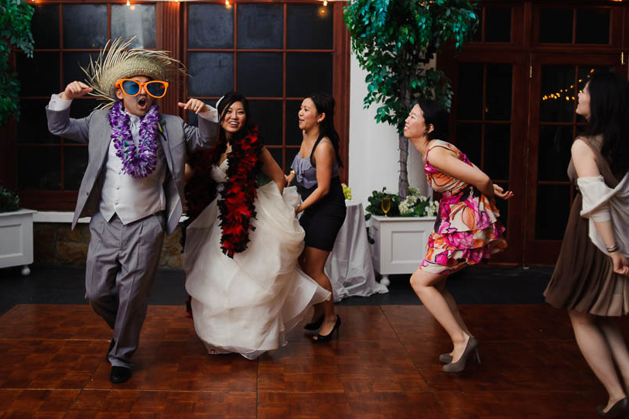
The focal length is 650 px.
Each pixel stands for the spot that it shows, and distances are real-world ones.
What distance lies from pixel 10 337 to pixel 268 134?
120 inches

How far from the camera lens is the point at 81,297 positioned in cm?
496

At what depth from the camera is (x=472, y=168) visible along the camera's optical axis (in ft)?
10.6

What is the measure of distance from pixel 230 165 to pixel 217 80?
2.88 m

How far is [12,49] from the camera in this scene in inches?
239

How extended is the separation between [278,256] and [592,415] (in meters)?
1.70

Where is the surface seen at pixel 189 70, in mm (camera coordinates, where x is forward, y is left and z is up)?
(6155, 1186, 1310)

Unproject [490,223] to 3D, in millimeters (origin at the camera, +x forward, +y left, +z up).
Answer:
(3294, -890, -71)

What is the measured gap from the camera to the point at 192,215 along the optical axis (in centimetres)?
366

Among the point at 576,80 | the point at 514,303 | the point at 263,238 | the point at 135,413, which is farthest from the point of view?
the point at 576,80

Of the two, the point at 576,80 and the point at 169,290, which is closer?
the point at 169,290

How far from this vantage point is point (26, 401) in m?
2.99

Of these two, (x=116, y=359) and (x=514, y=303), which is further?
(x=514, y=303)

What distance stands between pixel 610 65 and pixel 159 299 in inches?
184

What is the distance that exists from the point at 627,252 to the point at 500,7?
13.3ft

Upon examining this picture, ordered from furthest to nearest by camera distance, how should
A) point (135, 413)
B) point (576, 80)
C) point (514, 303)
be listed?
point (576, 80) → point (514, 303) → point (135, 413)

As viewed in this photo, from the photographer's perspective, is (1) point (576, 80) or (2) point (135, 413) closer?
(2) point (135, 413)

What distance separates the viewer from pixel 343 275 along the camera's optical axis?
5.19m

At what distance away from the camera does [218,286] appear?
351 cm

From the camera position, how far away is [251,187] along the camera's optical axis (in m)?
3.51

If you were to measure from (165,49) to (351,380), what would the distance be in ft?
12.8

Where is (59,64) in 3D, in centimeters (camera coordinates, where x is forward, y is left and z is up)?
(612, 240, 136)

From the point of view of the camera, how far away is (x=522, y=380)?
11.0ft
